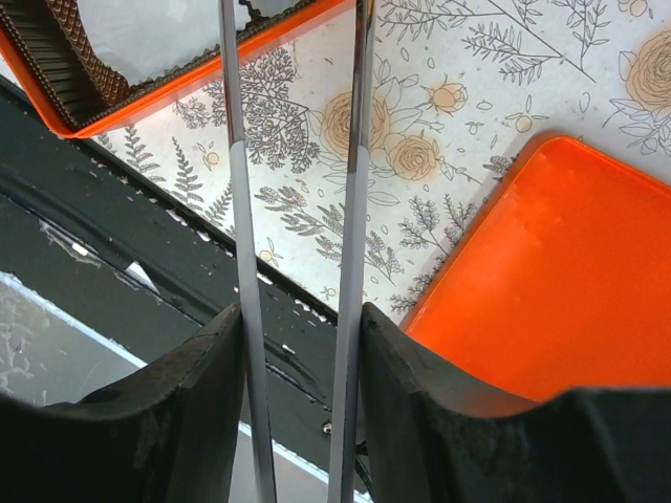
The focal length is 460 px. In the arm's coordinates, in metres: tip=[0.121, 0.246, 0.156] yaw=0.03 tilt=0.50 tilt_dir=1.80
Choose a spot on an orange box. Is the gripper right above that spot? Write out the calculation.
Orange box: at (285, 28)
Where the gripper would land: (329, 196)
Offset right in the picture ~ -0.018 m
Offset up in the picture ~ 0.093 m
Picture right, in the arm's axes = (cos(yaw), sin(yaw)) = (cos(0.03), sin(0.03)) = (1.000, 0.030)
Picture up, in the arm's axes = (-sin(yaw), cos(yaw)) = (-0.030, 1.000)
Move = offset right * picture right + offset up * picture up = -0.018 * (1.000, 0.030) + 0.093 * (-0.030, 1.000) = (-0.021, 0.092) m
Goal = tip + move = (0.121, 0.246) + (-0.021, 0.092) = (0.100, 0.338) m
Length of the move = sqrt((-0.021)**2 + 0.092**2) = 0.094 m
Lined up (within 0.02 m)? 0.094 >= 0.02, so no
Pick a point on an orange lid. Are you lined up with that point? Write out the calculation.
Orange lid: at (582, 296)
Where the gripper would land: (329, 196)
Offset right in the picture ~ 0.167 m
Offset up in the picture ~ -0.062 m
Picture right, in the arm's axes = (cos(yaw), sin(yaw)) = (cos(0.03), sin(0.03)) = (1.000, 0.030)
Picture up, in the arm's axes = (-sin(yaw), cos(yaw)) = (-0.030, 1.000)
Move = offset right * picture right + offset up * picture up = 0.167 * (1.000, 0.030) + (-0.062) * (-0.030, 1.000) = (0.169, -0.057) m
Goal = tip + move = (0.121, 0.246) + (0.169, -0.057) = (0.290, 0.189) m
Length of the move = sqrt(0.169**2 + (-0.057)**2) = 0.178 m
Lined up (within 0.02 m)? 0.178 >= 0.02, so no
